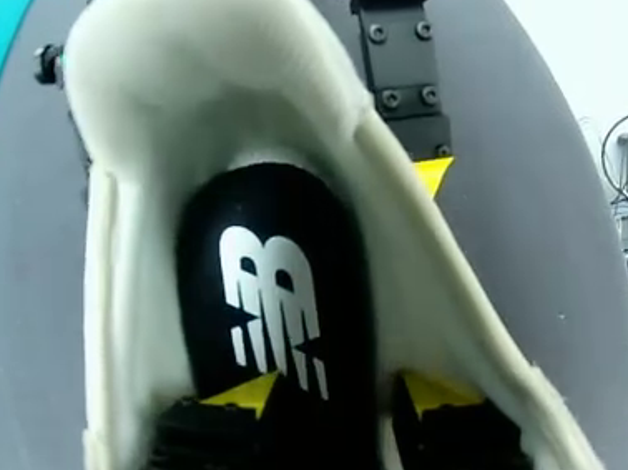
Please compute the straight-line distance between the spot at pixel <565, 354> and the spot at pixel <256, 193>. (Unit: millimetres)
approximately 159 millimetres
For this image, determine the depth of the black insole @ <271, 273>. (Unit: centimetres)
approximately 10 centimetres
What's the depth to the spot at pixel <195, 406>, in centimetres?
approximately 8 centimetres
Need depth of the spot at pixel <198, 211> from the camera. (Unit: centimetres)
approximately 10 centimetres
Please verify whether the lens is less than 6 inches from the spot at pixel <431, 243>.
yes
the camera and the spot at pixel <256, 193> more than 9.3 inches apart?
no
